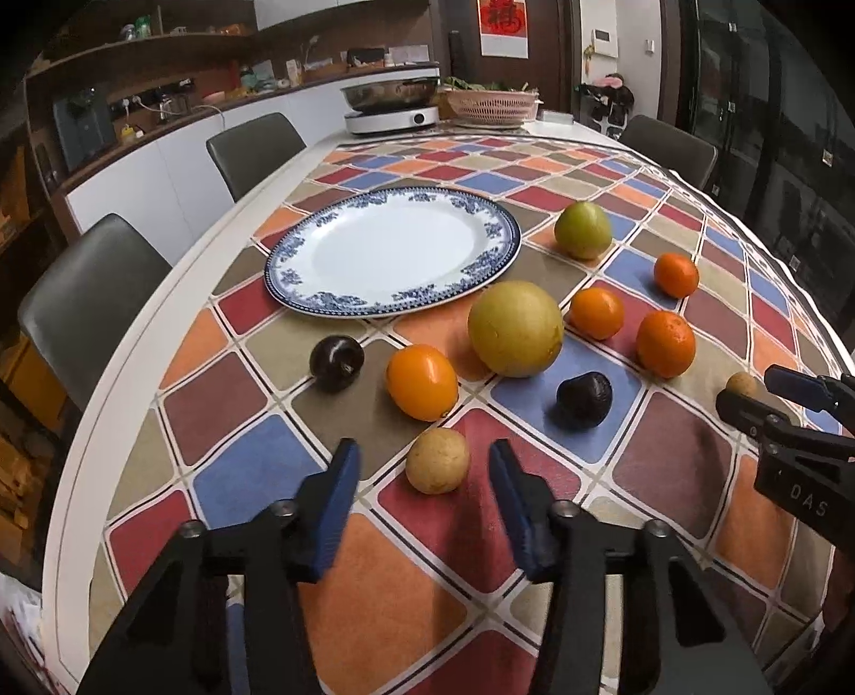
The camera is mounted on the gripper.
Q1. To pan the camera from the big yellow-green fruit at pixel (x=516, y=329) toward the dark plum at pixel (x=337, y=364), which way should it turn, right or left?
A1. left

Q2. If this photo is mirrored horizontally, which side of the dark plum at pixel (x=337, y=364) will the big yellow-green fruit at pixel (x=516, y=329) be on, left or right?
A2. left

